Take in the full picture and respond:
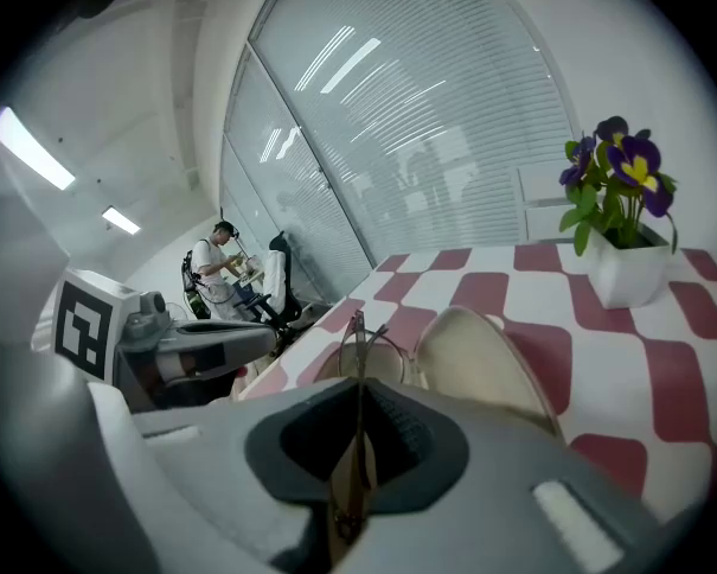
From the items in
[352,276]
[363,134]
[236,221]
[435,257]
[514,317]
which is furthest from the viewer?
[236,221]

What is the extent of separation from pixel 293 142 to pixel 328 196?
1.376 feet

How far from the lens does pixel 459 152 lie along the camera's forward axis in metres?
0.483

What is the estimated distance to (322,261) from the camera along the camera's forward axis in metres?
1.593

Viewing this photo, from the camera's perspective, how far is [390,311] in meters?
0.251

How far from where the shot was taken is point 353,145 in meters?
0.717

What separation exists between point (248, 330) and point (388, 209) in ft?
2.773

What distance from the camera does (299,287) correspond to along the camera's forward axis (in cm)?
247.1

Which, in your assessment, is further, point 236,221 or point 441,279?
point 236,221

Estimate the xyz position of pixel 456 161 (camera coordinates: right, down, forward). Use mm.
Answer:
(343, -444, 510)

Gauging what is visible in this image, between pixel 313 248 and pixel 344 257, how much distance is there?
394 mm

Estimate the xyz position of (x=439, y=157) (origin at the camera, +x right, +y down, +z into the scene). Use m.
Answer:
(0.290, -0.476, 0.539)

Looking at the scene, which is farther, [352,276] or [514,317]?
[352,276]

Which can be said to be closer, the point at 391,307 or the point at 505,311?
the point at 505,311

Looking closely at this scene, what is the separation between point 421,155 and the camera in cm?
57.7

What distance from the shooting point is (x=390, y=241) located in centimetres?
96.4

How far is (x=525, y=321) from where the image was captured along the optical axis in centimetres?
12.9

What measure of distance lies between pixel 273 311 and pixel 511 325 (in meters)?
1.581

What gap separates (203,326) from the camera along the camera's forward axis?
148mm

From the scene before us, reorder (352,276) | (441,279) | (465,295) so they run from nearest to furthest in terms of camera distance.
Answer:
1. (465,295)
2. (441,279)
3. (352,276)

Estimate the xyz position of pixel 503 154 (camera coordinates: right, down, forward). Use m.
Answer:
(0.453, -0.422, 0.395)

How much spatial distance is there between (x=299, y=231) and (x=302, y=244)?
14.6cm

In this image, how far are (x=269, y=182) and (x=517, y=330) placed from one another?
1783 millimetres
